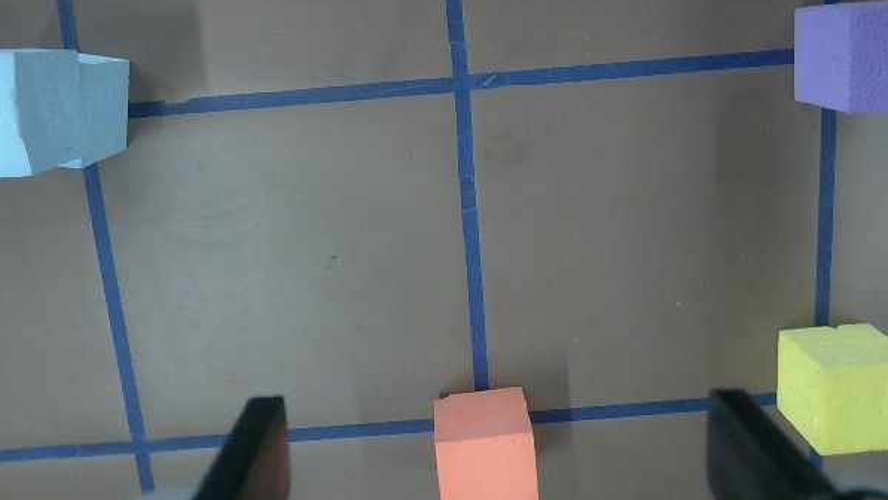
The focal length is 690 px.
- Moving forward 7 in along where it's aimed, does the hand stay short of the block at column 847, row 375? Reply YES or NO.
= YES.
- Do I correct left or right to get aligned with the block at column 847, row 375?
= right
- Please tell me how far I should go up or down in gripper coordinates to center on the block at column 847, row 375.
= 4.0 in down.
